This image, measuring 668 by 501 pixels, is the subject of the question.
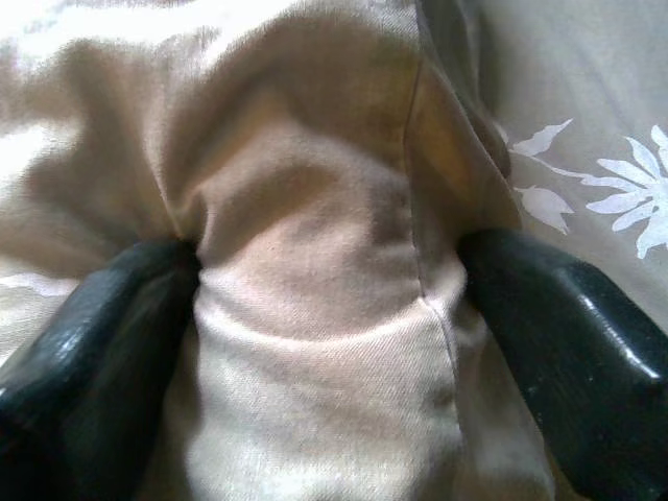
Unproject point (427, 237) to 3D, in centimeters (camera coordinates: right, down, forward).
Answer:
(1.9, -0.2, 8.2)

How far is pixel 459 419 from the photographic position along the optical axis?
0.221 feet

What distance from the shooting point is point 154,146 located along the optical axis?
7.8 cm

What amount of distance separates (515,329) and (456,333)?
15mm

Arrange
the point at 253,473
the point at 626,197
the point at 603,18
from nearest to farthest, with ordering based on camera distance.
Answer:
the point at 253,473, the point at 626,197, the point at 603,18

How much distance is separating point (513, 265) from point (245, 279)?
0.169 feet

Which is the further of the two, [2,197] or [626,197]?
[626,197]

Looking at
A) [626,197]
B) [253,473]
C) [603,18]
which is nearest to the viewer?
[253,473]

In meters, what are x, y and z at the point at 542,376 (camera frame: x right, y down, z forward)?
(0.037, 0.023, 0.073)

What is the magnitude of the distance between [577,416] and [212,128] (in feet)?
0.255

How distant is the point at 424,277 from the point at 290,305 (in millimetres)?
25

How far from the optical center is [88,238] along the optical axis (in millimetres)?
91

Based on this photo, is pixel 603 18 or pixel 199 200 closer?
pixel 199 200

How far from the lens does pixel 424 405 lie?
66mm

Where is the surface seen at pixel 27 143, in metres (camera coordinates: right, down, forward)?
(-0.060, -0.020, 0.083)

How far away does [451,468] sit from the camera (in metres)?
0.064

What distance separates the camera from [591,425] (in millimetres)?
62

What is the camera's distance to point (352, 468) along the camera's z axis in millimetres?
63

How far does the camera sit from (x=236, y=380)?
74 mm

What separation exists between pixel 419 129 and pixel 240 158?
33mm

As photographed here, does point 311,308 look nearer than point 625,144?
Yes

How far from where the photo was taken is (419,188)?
0.269 feet

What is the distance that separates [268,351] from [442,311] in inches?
1.21
